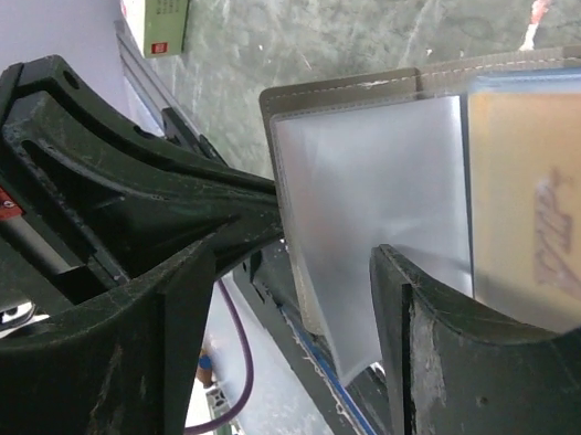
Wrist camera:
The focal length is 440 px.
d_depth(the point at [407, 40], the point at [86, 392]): 80 mm
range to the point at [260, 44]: 240 mm
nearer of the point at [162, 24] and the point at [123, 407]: the point at [123, 407]
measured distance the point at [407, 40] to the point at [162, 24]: 237 mm
